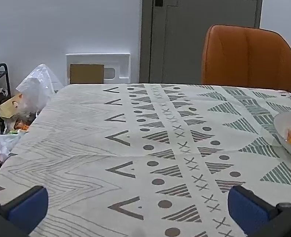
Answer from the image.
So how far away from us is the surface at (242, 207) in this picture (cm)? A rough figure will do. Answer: Depth: 12 centimeters.
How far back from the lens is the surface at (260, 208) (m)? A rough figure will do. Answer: Looks like 0.10 meters.
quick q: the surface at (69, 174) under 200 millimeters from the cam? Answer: Nope.
